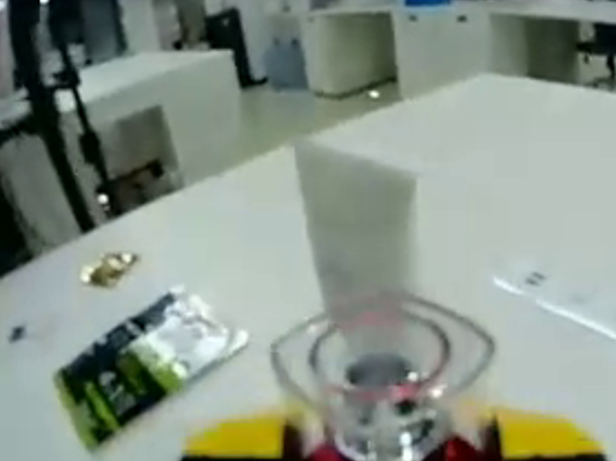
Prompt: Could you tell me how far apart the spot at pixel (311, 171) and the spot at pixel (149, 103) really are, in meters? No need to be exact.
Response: Roughly 1.94 meters.

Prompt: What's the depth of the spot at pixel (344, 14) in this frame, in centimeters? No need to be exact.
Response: Roughly 327 centimeters.

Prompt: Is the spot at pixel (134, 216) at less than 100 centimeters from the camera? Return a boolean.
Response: True

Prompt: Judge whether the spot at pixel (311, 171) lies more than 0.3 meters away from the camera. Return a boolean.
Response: False

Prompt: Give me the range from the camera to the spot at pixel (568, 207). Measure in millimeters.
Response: Roughly 424 millimeters.

